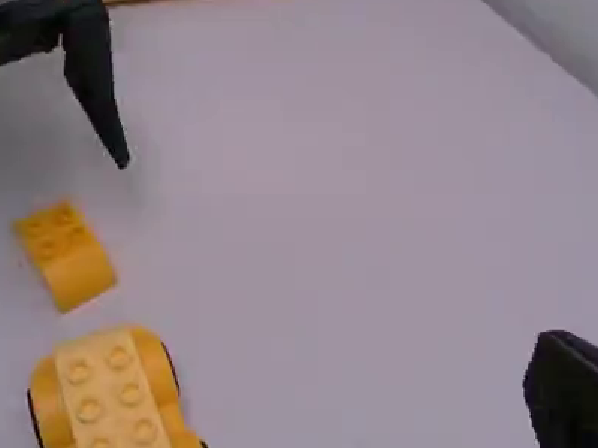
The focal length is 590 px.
What is the distance between the camera and the block at (59,242)? Give it in cm. A rough figure will do. Answer: Approximately 30 cm
Judging by the image, how wide do you think the block at (59,242) is? Give it in cm. A rough figure will do. Answer: Approximately 3 cm
